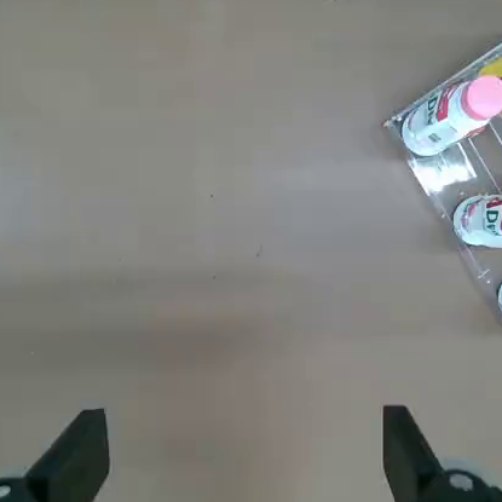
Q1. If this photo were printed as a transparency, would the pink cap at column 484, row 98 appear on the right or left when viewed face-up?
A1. right

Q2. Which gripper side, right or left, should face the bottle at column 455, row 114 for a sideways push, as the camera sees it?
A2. right

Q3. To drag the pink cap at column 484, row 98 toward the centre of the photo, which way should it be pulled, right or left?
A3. left

